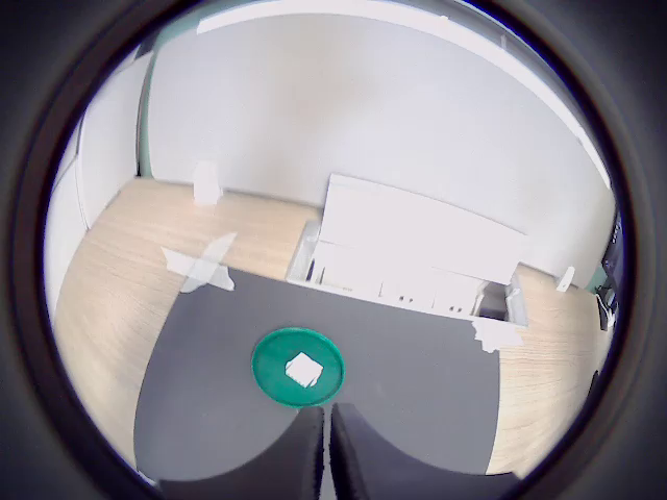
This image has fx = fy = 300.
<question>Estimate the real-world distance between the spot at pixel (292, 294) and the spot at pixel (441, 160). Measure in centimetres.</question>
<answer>23.8 cm</answer>
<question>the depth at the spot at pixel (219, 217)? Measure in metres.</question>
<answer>0.388 m</answer>
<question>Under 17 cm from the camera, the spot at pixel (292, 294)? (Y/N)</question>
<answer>N</answer>
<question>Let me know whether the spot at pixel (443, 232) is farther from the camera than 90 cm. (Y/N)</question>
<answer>N</answer>
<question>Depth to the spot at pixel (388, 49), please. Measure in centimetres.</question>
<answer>22.4 cm</answer>
